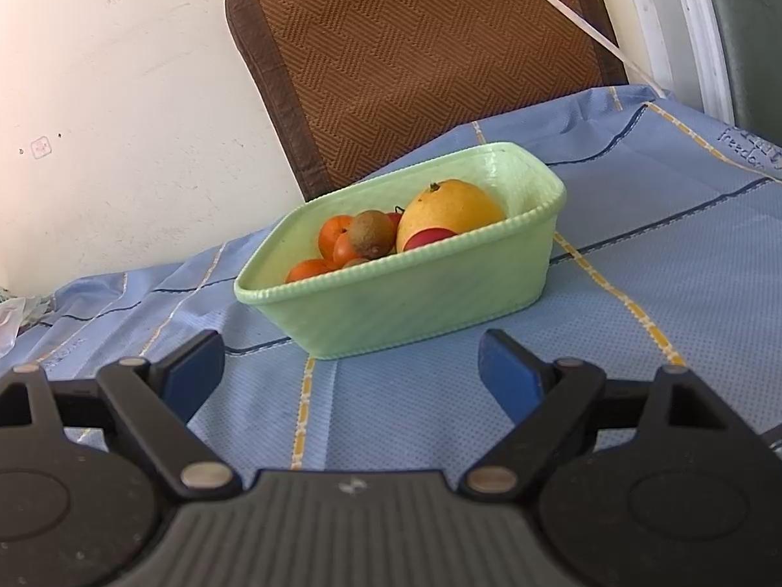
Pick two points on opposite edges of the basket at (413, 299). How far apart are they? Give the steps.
True size ≈ 14.9 cm
Opposite edges: (253, 307), (564, 206)
Apparent size = sqrt((564 - 253)^2 + (307 - 206)^2) = 327 px
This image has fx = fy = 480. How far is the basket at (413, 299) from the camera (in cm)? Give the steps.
Depth = focal length * true size / apparent size = 480 * 14.9 / 327 = 21.9 cm
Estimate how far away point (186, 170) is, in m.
0.543
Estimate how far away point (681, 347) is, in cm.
15.0
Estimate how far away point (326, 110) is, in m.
0.491
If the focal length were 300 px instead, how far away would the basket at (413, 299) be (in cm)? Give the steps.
Depth = focal length * true size / apparent size = 300 * 14.9 / 327 = 13.7 cm
